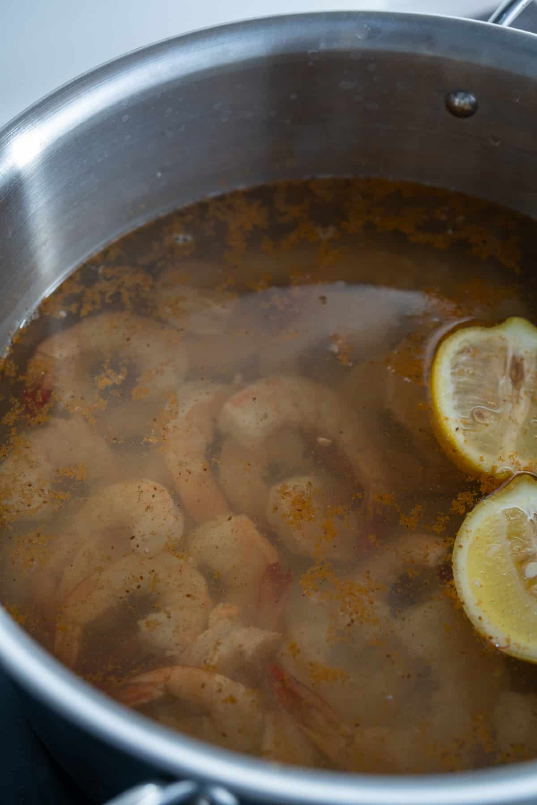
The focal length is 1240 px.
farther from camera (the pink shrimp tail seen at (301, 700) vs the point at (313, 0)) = the point at (313, 0)
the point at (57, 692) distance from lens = 13.2 inches
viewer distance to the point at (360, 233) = 21.2 inches
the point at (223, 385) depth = 19.2 inches
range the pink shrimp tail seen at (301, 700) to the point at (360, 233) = 8.4 inches
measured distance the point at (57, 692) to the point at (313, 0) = 14.5 inches
